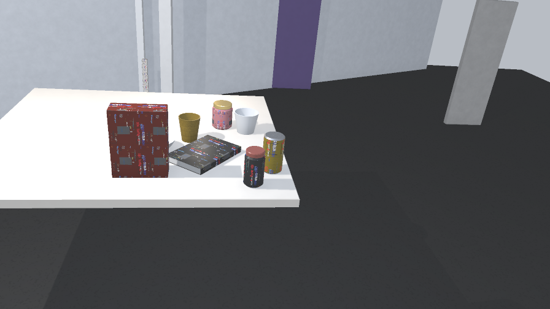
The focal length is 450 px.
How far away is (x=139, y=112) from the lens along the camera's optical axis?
122.7 centimetres

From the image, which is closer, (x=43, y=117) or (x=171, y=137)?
(x=171, y=137)

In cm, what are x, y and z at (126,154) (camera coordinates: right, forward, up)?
(-42.6, 127.7, -0.1)

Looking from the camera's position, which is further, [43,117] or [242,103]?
[242,103]

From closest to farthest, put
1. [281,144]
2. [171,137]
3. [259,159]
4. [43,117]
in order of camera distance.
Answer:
[259,159], [281,144], [171,137], [43,117]

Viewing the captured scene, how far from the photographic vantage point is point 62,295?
1.874m

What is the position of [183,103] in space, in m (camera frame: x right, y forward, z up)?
(-0.387, 1.898, 0.215)

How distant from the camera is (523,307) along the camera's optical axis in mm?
2049

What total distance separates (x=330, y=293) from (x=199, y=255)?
654 millimetres

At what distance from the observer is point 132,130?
1248 millimetres

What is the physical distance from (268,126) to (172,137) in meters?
0.406

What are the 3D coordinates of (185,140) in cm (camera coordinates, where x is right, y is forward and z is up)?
(-31.3, 155.6, 5.0)

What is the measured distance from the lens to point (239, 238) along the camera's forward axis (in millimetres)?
2327

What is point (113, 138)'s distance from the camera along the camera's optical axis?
4.099ft

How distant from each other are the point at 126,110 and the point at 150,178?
0.218 meters

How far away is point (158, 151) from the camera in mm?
1287

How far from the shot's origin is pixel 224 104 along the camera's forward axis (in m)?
1.658

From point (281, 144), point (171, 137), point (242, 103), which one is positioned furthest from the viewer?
point (242, 103)

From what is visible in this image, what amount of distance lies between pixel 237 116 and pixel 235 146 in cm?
16.4

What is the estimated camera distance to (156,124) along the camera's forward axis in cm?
125.0

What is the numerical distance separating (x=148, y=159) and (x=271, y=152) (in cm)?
36.3

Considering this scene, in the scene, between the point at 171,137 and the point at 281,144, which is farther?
the point at 171,137

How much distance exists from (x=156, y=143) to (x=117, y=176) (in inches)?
6.23
